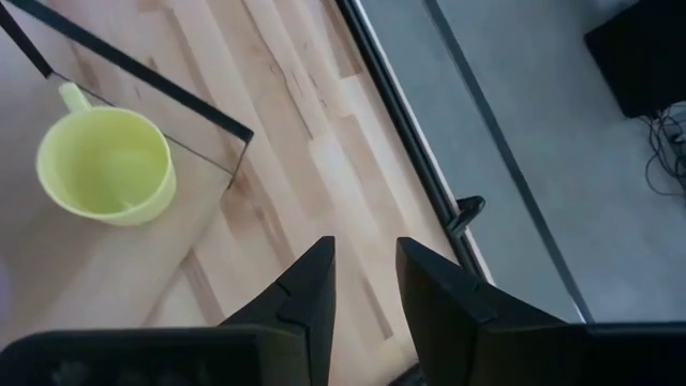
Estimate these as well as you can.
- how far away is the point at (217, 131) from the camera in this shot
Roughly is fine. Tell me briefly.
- It's roughly 0.4 m from the lens.
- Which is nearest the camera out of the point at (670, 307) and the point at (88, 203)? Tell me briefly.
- the point at (88, 203)
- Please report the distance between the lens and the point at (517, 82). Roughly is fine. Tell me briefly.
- Roughly 2.0 m from the viewpoint.
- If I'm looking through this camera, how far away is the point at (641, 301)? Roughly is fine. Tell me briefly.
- That's 1.9 m.
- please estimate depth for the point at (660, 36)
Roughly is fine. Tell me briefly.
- The camera is 1.9 m from the point at (660, 36).
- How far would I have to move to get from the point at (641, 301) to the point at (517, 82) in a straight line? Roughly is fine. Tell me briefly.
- It comes to 1.4 m.
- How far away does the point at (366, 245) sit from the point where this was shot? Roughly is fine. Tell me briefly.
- About 0.5 m.
